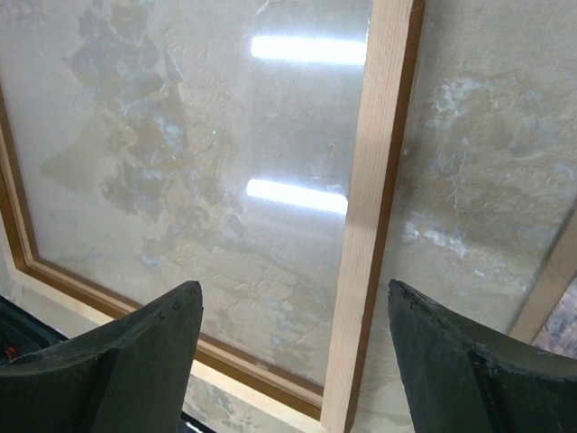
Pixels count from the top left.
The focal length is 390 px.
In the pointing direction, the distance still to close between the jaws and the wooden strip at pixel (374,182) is 4 cm.
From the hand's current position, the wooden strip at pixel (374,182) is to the right.
